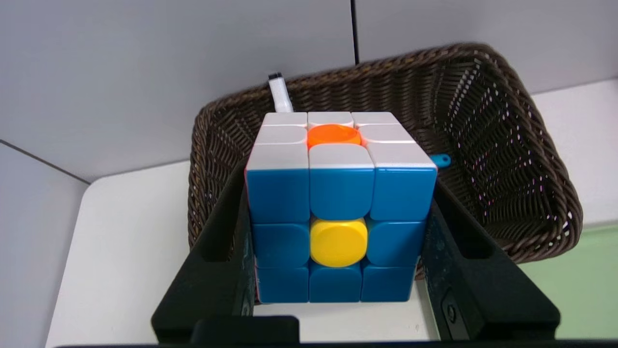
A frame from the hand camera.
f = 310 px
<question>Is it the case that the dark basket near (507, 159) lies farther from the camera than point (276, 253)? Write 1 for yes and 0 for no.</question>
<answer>1</answer>
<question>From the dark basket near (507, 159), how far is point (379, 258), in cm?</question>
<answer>~21.9 cm</answer>
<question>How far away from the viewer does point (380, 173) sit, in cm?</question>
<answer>~9.9 cm</answer>
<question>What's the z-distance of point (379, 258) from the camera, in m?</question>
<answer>~0.116 m</answer>
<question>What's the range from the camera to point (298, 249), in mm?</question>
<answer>~113 mm</answer>
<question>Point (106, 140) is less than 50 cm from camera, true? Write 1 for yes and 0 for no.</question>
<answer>1</answer>
